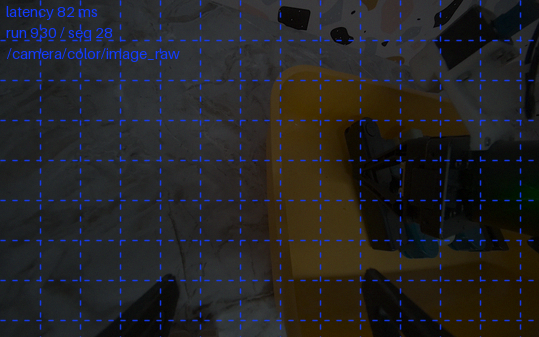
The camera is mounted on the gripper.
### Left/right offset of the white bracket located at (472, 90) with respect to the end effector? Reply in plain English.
Estimate: 5.3 inches right.

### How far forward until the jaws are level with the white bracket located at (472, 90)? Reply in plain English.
It's 2.8 inches.

